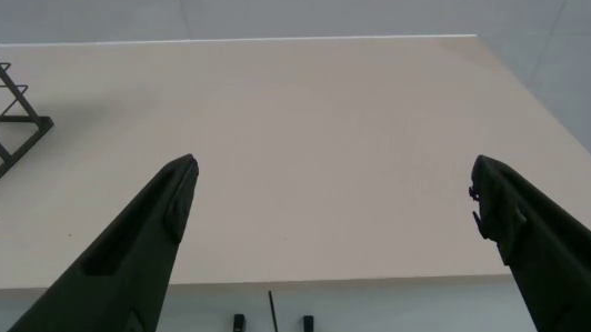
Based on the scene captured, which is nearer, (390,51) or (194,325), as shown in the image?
(194,325)

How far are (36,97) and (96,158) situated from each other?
0.203m

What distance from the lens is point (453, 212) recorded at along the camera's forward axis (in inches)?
14.66

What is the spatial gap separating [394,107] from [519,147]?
168mm

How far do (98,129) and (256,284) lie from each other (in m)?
0.324

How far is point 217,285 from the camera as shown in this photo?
1.084ft

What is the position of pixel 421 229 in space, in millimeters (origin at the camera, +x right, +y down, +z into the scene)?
(128, 64, 360)

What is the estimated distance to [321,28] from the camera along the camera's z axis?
785mm

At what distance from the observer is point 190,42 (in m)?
0.681

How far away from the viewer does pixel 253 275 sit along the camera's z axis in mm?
331

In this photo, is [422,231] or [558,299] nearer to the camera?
[558,299]

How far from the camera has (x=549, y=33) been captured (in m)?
0.797

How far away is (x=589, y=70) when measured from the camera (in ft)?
2.822

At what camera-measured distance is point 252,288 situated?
0.334m

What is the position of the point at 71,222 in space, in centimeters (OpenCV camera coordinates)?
(-23.2, 5.9, 38.3)

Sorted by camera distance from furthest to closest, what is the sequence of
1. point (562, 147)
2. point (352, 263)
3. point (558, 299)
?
point (562, 147)
point (352, 263)
point (558, 299)

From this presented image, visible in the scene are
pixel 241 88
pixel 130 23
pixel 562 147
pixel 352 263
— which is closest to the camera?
pixel 352 263

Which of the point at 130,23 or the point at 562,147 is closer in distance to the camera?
the point at 562,147

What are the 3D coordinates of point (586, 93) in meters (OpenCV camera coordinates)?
(0.759, -0.189, 0.908)

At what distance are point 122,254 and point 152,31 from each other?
0.814 metres

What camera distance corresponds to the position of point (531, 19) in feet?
2.543

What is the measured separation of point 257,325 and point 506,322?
0.955 ft

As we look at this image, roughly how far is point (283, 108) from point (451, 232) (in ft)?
0.917
